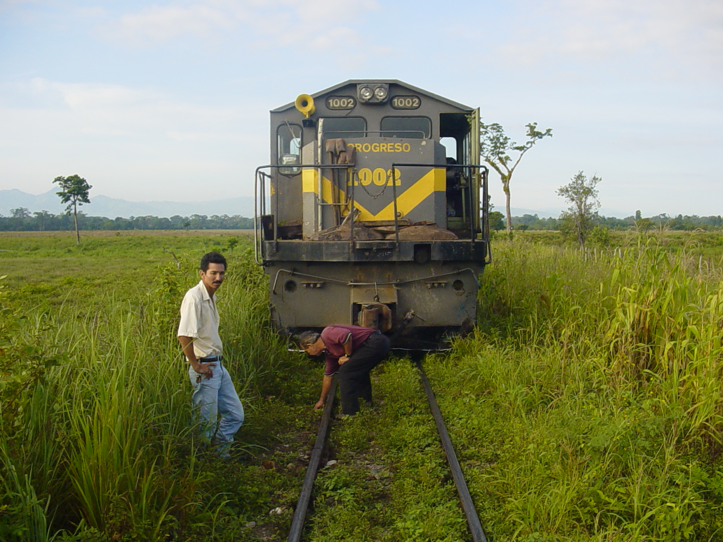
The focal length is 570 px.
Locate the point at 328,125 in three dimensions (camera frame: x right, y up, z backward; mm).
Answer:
(-462, 2028, -7996)

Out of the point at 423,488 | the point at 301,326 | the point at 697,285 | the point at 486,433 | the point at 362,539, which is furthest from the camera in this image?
the point at 301,326

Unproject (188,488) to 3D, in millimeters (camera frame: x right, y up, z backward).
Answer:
(-1072, -1350, -3564)

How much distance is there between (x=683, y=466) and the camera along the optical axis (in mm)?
3648

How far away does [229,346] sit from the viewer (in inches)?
240

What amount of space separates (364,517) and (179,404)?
5.54 ft

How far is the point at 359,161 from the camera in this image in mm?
7406

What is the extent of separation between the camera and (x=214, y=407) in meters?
4.52

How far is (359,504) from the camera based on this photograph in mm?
3830

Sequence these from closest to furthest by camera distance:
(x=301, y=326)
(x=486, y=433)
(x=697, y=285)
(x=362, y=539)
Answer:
(x=362, y=539) → (x=486, y=433) → (x=697, y=285) → (x=301, y=326)

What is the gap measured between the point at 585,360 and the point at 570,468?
81.4 inches

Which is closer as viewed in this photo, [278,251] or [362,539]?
[362,539]

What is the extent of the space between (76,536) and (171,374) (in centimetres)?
166

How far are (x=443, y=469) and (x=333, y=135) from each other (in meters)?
5.09

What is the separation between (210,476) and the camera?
12.6ft

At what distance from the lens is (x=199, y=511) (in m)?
3.63

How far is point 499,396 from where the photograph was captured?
18.1 ft

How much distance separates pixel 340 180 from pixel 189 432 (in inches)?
161

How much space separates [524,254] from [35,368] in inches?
401

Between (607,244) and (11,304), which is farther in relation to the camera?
(607,244)

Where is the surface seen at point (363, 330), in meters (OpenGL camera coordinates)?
(0.02, -0.62, -5.93)

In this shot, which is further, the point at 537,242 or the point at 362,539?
the point at 537,242

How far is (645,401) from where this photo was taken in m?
4.43
